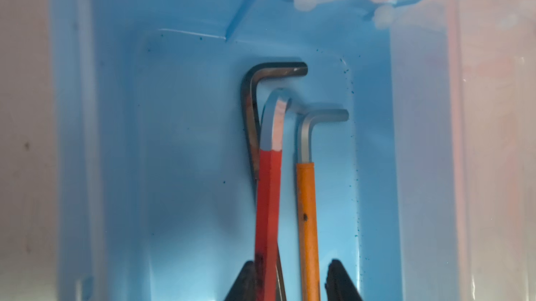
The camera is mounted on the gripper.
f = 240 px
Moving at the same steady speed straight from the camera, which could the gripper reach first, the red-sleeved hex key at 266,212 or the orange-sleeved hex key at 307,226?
the red-sleeved hex key
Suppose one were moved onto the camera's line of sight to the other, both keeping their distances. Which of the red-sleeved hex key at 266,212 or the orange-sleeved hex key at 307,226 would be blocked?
the orange-sleeved hex key
